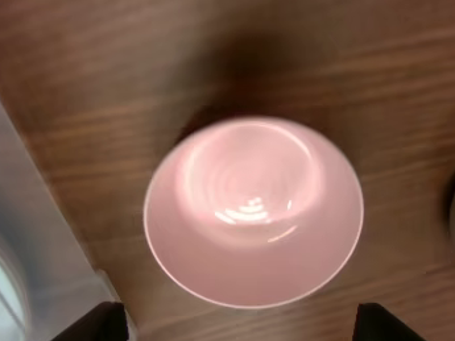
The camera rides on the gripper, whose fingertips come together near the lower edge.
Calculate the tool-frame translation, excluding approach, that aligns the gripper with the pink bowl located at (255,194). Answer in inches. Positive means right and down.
[0.5, 2.2]
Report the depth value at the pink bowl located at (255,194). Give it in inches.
10.9
